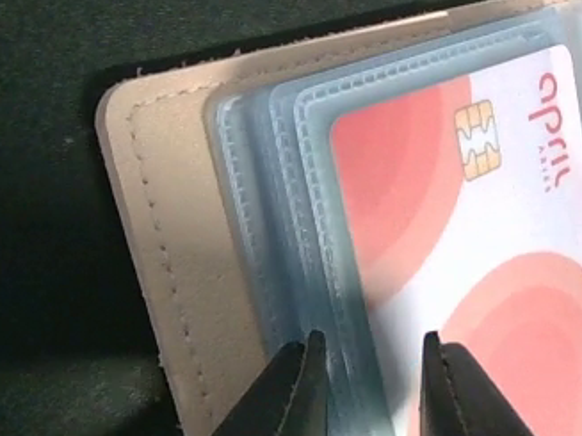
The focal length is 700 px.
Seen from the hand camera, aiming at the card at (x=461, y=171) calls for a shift up.
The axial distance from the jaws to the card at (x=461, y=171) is one inch.
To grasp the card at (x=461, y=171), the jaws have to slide right.
